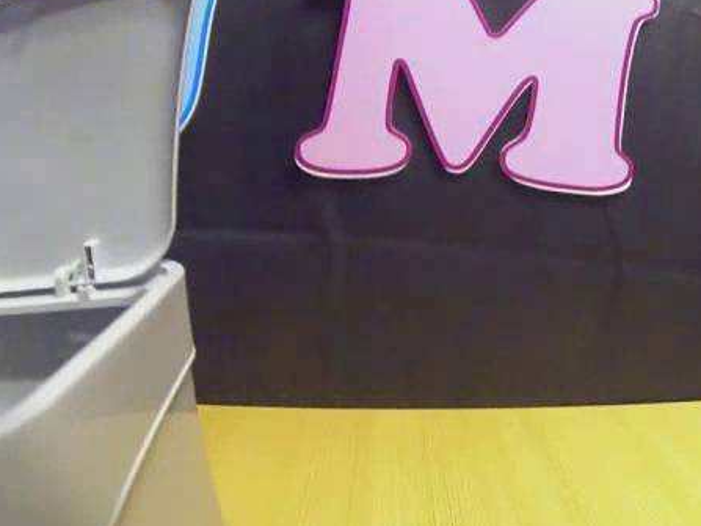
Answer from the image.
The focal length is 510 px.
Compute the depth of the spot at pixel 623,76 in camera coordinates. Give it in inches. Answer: The camera is 17.5 in from the spot at pixel 623,76.
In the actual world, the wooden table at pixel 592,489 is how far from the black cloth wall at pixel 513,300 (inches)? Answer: approx 10.0 in
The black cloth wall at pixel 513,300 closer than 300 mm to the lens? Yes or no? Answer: no
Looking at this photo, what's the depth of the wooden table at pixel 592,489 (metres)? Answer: Approximately 0.418 m.
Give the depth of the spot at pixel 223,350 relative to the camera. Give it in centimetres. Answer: 59.6 cm from the camera.
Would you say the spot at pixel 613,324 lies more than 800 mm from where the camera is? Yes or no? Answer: no
